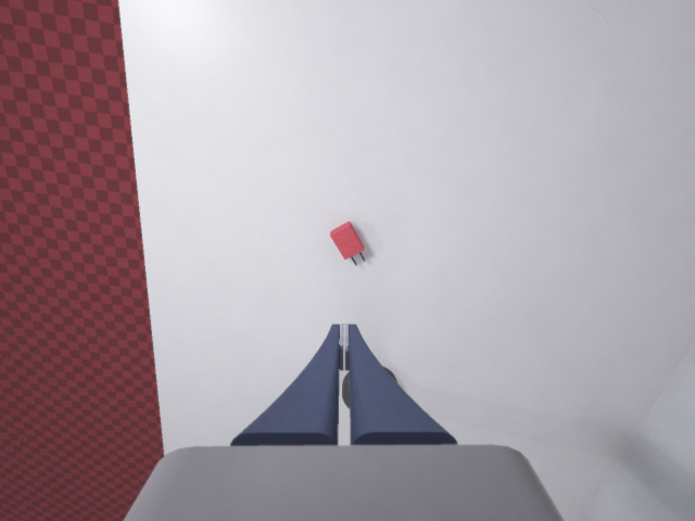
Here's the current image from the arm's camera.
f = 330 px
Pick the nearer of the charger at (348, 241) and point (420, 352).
The charger at (348, 241) is closer.

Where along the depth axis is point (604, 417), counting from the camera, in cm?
It's 55.8 centimetres away.

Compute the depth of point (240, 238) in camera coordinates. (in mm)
That's 440 millimetres.

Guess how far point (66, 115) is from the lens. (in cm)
It's roughly 103.9 centimetres from the lens.

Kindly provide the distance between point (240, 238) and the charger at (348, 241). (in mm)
Straight line: 145 millimetres.

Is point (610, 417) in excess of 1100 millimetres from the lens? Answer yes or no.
no

